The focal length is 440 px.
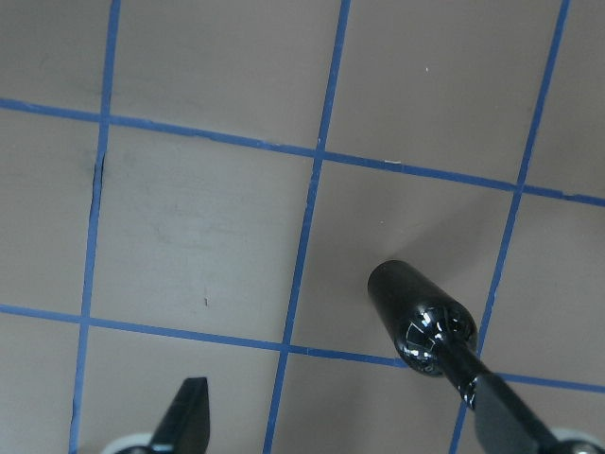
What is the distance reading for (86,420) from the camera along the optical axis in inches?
21.18

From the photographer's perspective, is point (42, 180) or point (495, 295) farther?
point (495, 295)

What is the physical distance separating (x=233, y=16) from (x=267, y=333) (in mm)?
362

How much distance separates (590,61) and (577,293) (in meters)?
0.28

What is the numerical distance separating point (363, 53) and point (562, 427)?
53.9 centimetres

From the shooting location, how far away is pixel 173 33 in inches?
18.48

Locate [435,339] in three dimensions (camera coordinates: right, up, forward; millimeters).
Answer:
(105, -93, 359)

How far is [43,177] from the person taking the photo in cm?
48.7

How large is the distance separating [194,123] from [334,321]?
283mm

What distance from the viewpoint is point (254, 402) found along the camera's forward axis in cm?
54.5

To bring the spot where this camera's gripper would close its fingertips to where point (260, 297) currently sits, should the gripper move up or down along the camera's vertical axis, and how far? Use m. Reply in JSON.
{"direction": "down", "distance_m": 0.027}

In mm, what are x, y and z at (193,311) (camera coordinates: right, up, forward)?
(-135, -102, 522)

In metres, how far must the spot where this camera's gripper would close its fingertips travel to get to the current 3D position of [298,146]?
0.37

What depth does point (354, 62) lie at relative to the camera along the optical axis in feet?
1.59

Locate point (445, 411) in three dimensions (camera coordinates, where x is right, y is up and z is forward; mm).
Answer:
(178, -238, 559)

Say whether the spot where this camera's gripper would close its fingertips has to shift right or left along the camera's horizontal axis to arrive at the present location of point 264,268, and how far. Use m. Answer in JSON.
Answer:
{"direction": "left", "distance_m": 0.062}

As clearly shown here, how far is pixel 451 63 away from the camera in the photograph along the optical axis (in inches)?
19.22

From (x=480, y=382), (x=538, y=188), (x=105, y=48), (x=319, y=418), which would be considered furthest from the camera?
(x=319, y=418)

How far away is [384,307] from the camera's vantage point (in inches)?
17.18

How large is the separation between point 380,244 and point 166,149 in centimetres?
26.8

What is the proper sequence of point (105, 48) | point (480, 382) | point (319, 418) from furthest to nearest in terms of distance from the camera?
1. point (319, 418)
2. point (105, 48)
3. point (480, 382)

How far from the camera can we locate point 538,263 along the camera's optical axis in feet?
1.75

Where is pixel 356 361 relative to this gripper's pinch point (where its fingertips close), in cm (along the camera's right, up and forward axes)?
(5.0, -11.0, 38.2)

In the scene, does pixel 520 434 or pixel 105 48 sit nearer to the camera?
pixel 520 434

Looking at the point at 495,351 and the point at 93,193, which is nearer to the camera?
the point at 93,193

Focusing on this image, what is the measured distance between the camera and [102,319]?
0.52 m

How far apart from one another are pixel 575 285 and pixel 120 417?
23.05 inches
